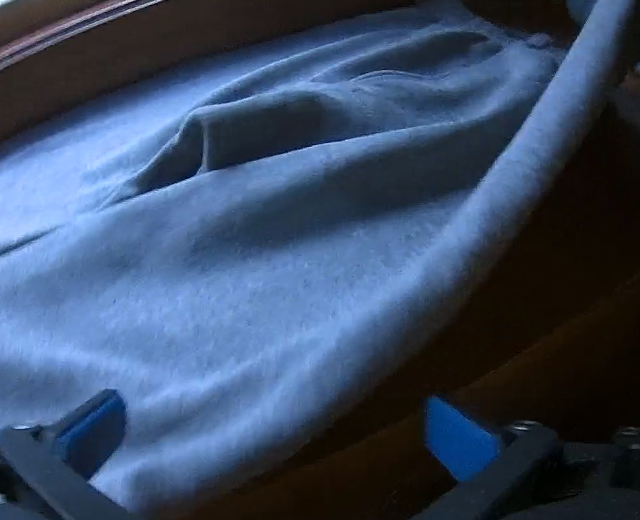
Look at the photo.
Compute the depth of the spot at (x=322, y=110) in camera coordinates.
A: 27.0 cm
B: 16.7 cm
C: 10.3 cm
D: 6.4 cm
A
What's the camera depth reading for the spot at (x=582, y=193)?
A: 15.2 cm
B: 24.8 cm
B
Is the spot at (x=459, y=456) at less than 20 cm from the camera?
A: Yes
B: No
A
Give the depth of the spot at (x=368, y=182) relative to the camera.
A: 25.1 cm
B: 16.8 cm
A
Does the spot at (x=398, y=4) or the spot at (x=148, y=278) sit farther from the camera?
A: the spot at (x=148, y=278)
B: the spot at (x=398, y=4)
B
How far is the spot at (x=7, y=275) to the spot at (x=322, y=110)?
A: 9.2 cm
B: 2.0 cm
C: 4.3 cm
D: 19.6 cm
D
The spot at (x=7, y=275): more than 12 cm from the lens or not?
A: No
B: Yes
B
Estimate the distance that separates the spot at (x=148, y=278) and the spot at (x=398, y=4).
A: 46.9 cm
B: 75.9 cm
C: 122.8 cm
A
